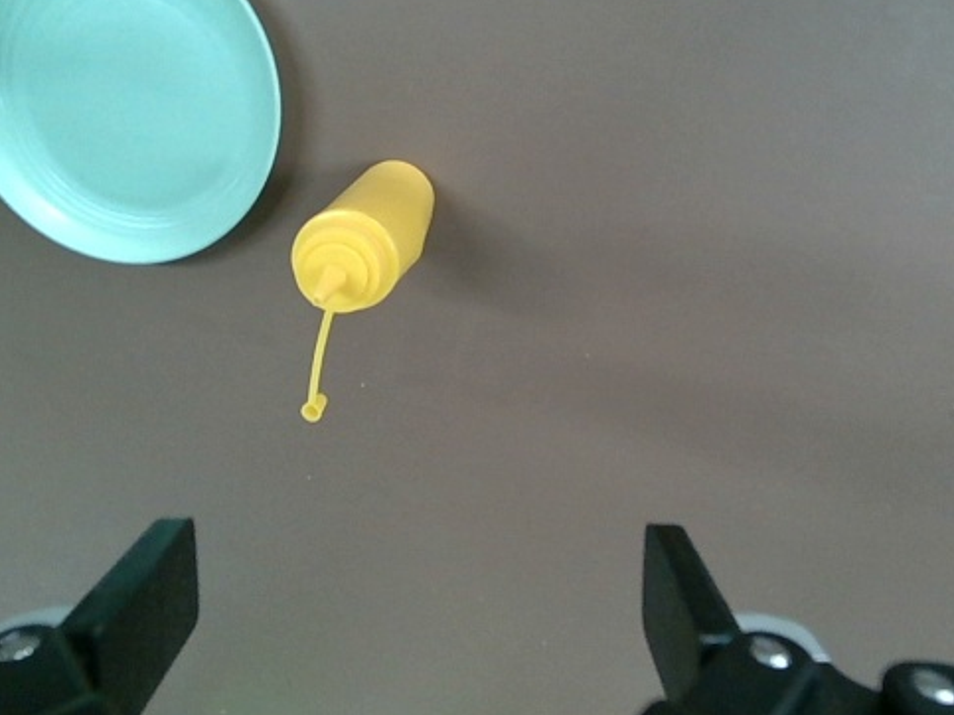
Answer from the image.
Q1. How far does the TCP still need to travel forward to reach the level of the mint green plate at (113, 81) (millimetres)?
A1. I'd say 313mm.

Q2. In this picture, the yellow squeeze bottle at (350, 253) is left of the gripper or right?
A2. That's left.

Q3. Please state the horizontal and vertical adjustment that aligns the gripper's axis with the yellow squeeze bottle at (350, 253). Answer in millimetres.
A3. The gripper should go 40mm left and 45mm up.

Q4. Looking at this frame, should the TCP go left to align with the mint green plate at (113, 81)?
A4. Yes

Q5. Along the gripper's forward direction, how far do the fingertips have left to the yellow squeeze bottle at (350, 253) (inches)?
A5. I'd say 6.3in.

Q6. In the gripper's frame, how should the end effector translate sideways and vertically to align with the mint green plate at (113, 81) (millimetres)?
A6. You'd move 205mm left and 133mm up.

